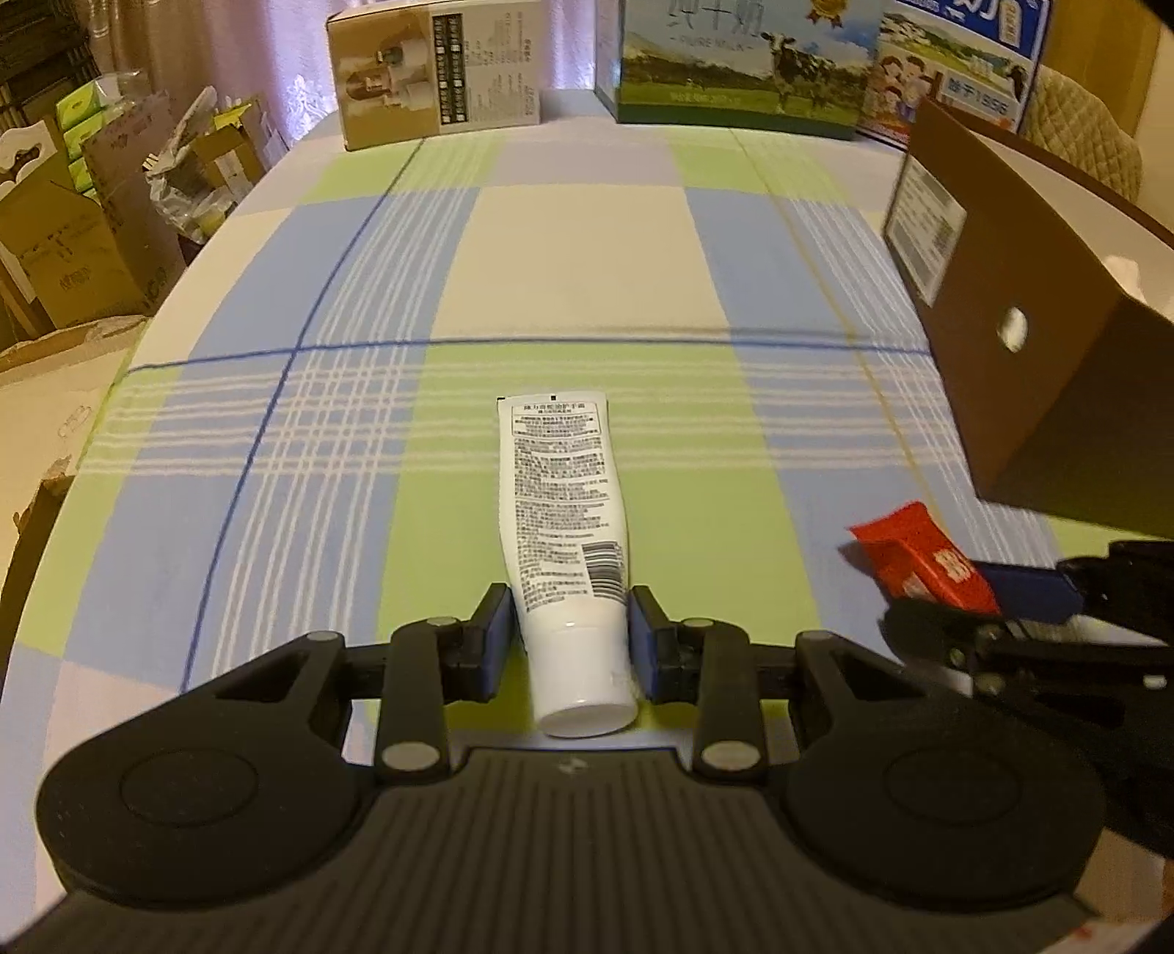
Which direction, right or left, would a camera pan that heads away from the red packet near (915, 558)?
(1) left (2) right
1
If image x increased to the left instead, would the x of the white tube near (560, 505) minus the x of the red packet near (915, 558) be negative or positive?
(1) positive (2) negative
1
